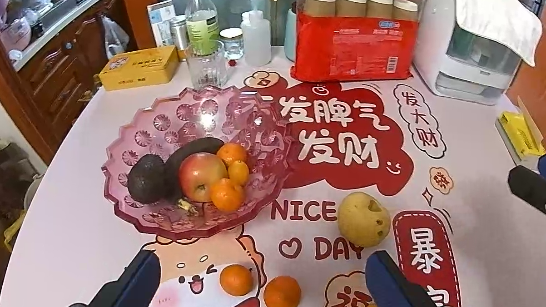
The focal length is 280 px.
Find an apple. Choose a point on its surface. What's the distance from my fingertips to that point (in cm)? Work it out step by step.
Where the fingertips would meet: pixel (259, 251), depth ≈ 13.1 cm
Apple: pixel (199, 170), depth ≈ 35.9 cm
Ahead = object depth − fingertip depth = 35.9 − 13.1 = 22.8 cm
Right of the fingertips ≈ -7.9 cm
Down from the fingertips ≈ -4.5 cm
Total distance = √(ahead² + right² + down²) = √(22.8² + (-7.9)² + (-4.5)²) = 24.5 cm
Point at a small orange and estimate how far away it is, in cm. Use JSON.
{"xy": [282, 294], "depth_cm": 28.5}
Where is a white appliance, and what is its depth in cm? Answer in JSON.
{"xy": [477, 33], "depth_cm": 36.0}
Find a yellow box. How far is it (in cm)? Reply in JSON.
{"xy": [153, 66], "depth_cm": 55.7}
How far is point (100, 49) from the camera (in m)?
1.49
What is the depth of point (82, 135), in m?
0.51
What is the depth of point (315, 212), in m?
0.39
